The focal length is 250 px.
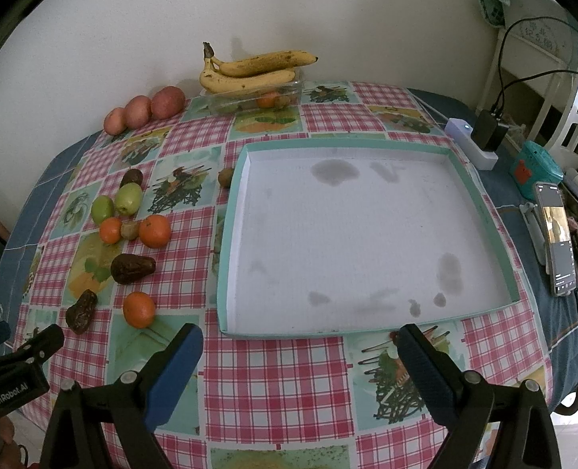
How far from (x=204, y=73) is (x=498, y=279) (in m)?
0.55

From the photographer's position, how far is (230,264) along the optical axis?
0.750 ft

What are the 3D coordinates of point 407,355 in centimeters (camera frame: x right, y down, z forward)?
(5.0, 5.0, 8.4)

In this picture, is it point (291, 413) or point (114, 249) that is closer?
point (291, 413)

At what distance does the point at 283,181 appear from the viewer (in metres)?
0.30

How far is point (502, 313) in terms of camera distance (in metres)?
0.18

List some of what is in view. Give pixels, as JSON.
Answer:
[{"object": "phone", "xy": [557, 239]}]

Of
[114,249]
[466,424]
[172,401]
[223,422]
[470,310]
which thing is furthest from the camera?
[114,249]

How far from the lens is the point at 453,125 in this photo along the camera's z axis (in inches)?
13.61

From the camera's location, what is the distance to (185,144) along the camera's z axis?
36.6cm

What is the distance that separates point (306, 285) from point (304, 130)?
0.813 feet

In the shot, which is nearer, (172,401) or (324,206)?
(172,401)

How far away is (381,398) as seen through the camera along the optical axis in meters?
0.16

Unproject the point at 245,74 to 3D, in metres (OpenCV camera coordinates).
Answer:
(-0.084, -0.303, 0.385)

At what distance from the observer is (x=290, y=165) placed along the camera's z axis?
31.2cm

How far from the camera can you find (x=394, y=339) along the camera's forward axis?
18.7cm

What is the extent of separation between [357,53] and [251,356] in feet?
2.00

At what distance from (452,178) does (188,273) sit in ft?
1.20
